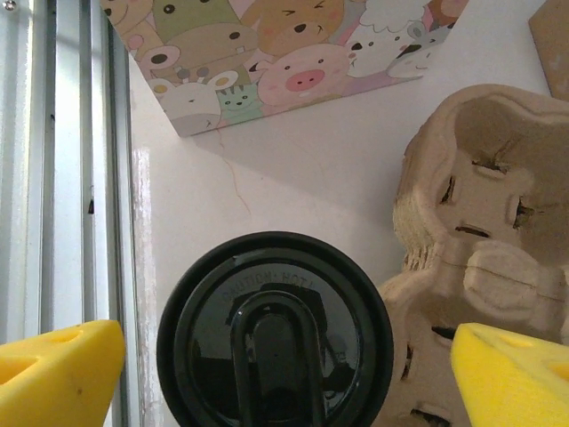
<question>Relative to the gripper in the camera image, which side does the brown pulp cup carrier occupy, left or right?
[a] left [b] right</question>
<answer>b</answer>
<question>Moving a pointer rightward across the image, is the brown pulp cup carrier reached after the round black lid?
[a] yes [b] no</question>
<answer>a</answer>
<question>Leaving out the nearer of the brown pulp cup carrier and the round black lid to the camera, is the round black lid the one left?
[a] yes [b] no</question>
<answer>b</answer>
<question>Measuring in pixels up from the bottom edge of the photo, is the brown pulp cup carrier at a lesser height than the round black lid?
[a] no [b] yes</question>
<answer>a</answer>
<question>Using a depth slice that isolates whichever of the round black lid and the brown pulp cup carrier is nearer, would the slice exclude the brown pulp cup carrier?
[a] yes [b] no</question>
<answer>a</answer>
